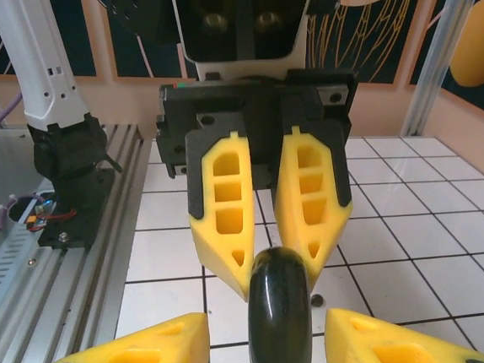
In this image, would the aluminium rail at pixel (48, 279) be right or left of the case at pixel (280, 325)?
Answer:
left
If a person carried the case at pixel (280, 325) to the aluminium rail at pixel (48, 279), would they be moving it farther from the camera or closer to the camera?
Answer:
farther
